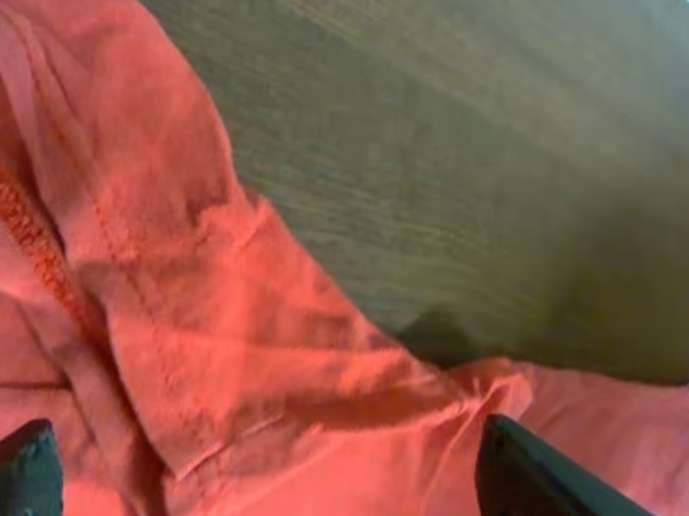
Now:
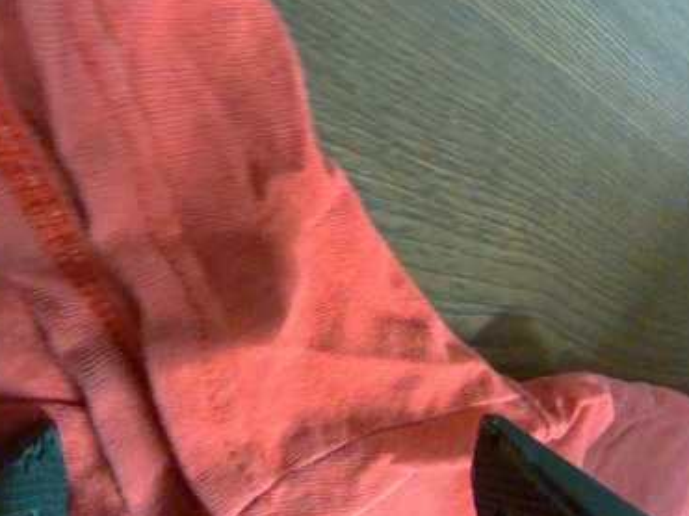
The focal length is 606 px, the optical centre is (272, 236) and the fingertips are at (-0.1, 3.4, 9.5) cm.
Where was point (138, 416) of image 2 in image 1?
[111, 395]
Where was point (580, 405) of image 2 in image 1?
[495, 385]
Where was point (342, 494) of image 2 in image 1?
[281, 456]
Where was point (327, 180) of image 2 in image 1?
[252, 209]
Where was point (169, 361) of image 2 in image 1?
[131, 352]
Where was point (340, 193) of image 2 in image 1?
[266, 218]
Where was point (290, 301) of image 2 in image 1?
[228, 305]
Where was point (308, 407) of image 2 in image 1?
[250, 388]
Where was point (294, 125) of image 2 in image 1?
[220, 170]
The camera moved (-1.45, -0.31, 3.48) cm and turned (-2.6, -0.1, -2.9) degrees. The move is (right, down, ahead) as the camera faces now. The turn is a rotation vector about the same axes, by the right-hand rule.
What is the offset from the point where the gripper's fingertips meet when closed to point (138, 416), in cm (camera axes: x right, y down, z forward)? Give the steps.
Same point in image 1: (111, 395)
Lens distortion: small
With the camera's turn undone = (111, 395) rotated by (2.6, 0.1, 2.9) degrees = (107, 358)
Parallax in y = 358 − 416 = -58 px
Pixels from centre = 358 − 236 = 122 px
Depth = (focal length × move down − pixels from centre × move ahead) / parallax = (606 × (-0.31) − 122 × 3.48) / (-58) = (-187.86 − 424.56) / (-58) = -612.42 / (-58) = 10.6 cm
Right of the camera = (x − centre x) × depth / focal length = (138 − 272) × 10.6 / 606 = -2.3 cm
Down from the camera = (y − centre y) × depth / focal length = (416 − 236) × 10.6 / 606 = 3.1 cm
From the fingertips = (right, down, depth) − fingertips = (-2.3, 3.1, 10.6) − (-0.1, 3.4, 9.5) = (-2.2, -0.3, 1.1) cm
Is that point where the fingertips would close? maybe
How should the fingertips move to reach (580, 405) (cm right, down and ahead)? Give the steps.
Same point in image 1: (495, 385)
Lens distortion: small
With the camera's turn undone = (495, 385) rotated by (2.6, 0.1, 2.9) degrees = (487, 367)
Parallax in x = 487 − 580 = -93 px
Pixels from centre = 487 − 272 = 215 px
Depth = (focal length × move right − pixels from centre × move ahead) / parallax = (606 × (-1.45) − 215 × 3.48) / (-93) = (-878.7 − 748.2) / (-93) = -1626.9 / (-93) = 17.5 cm
Right of the camera = (x − centre x) × depth / focal length = (580 − 272) × 17.5 / 606 = 8.9 cm
Down from the camera = (y − centre y) × depth / focal length = (405 − 236) × 17.5 / 606 = 4.9 cm
From the fingertips = (right, down, depth) − fingertips = (8.9, 4.9, 17.5) − (-0.1, 3.4, 9.5) = (9.0, 1.5, 8.0) cm
Is that point where the fingertips would close? no
